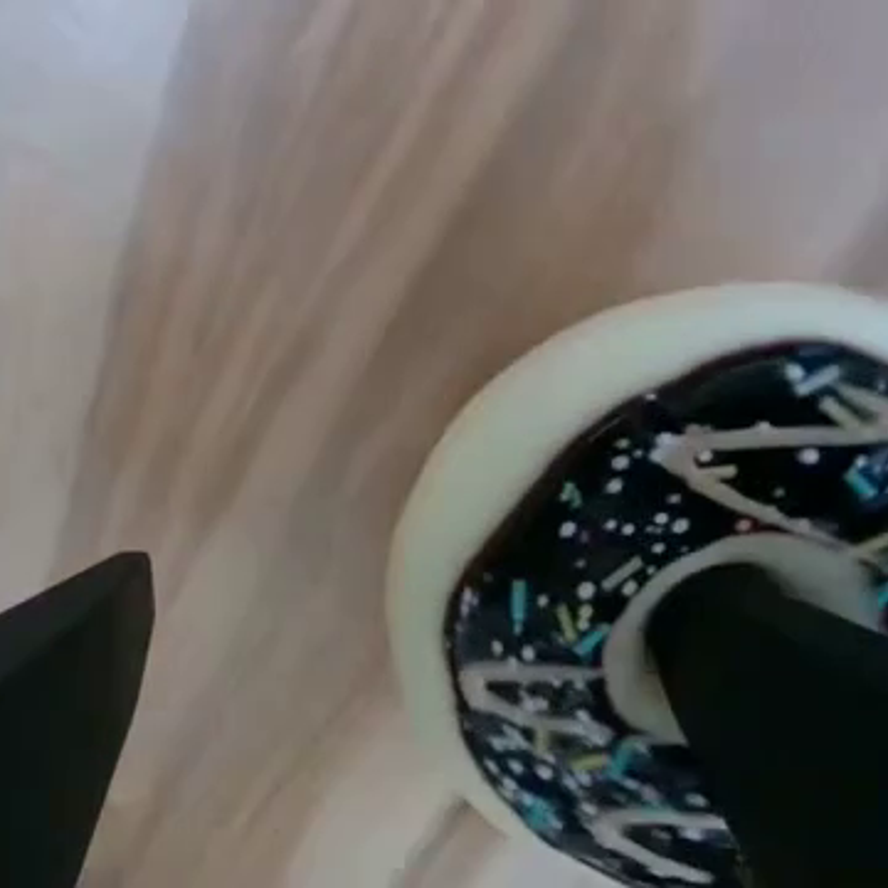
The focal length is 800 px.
> In the wrist camera image, what side-to-side and up-down translation aligns the tool tip with the dark brown donut at (842, 469)?
[A] 4 centimetres left, 3 centimetres down
[B] 4 centimetres right, 3 centimetres down
[C] 4 centimetres left, 3 centimetres up
[D] 4 centimetres right, 3 centimetres up
D
